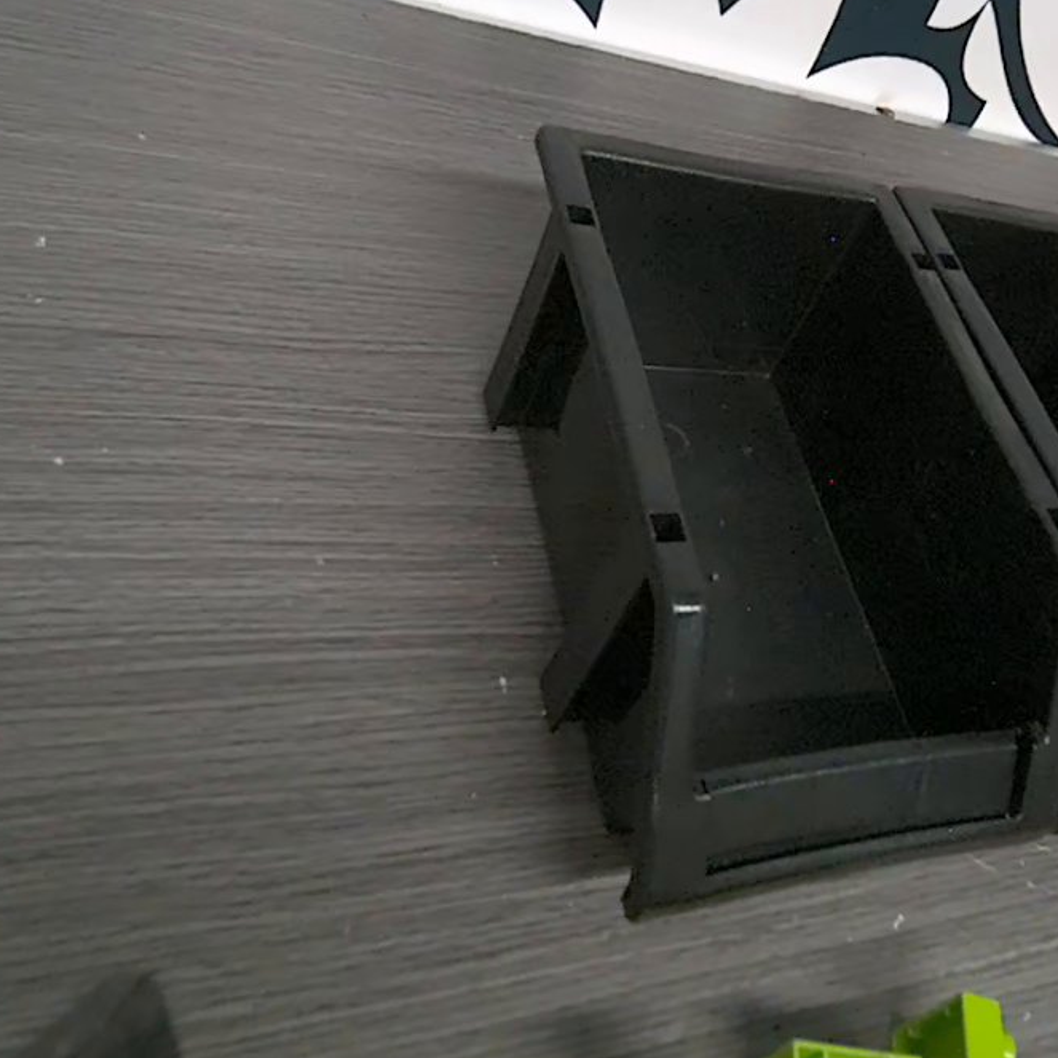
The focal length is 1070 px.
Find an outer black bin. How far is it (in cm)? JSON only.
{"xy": [827, 581], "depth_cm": 33.9}
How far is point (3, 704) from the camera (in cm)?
22.7
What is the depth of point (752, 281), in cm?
34.7
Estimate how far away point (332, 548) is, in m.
0.28
